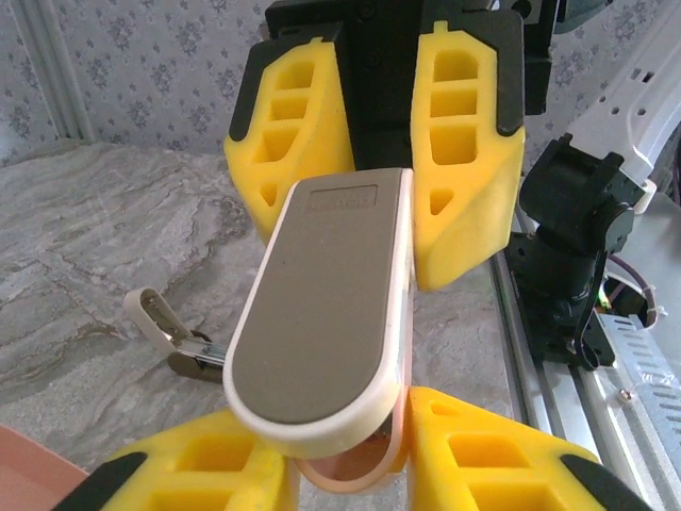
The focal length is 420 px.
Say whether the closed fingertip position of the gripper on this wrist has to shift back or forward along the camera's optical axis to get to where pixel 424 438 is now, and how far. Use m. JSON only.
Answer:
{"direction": "back", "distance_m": 0.024}

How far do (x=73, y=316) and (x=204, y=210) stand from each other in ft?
0.69

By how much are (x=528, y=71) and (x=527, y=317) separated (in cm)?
30.8

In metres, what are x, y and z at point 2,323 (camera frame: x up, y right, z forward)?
(-0.059, -0.303, 0.365)

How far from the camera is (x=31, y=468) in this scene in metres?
0.25

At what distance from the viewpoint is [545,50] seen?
13.2 centimetres

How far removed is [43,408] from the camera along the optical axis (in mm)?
301

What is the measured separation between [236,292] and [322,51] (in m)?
0.33

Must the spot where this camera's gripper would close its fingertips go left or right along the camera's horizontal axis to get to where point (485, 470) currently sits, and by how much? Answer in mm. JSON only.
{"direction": "right", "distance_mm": 19}

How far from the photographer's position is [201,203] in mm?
552

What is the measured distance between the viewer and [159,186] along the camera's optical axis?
58.6cm

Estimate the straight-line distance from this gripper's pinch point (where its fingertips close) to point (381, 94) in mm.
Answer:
97

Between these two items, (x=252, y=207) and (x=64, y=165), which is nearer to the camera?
(x=252, y=207)

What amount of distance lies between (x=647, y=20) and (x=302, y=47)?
2.082ft

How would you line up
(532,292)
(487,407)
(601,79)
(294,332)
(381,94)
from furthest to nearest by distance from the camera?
1. (601,79)
2. (532,292)
3. (487,407)
4. (381,94)
5. (294,332)

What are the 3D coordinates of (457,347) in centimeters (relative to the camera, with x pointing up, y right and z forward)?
(-8.1, 9.9, 37.0)

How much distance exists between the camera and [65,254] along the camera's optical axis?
0.45 metres

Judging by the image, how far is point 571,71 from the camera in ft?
1.93

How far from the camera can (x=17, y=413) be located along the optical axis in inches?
11.68

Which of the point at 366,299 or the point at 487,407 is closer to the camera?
the point at 366,299

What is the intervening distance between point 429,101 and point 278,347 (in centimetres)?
6.9

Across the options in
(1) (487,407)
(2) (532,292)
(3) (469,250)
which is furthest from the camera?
(2) (532,292)

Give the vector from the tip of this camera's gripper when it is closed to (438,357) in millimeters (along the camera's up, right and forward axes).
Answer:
(-52, 79, 268)

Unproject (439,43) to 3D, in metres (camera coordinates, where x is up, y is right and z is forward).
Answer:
(0.055, 0.024, 0.107)

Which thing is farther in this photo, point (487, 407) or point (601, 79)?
point (601, 79)

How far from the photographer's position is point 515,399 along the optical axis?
13.01 inches

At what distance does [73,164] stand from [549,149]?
0.66m
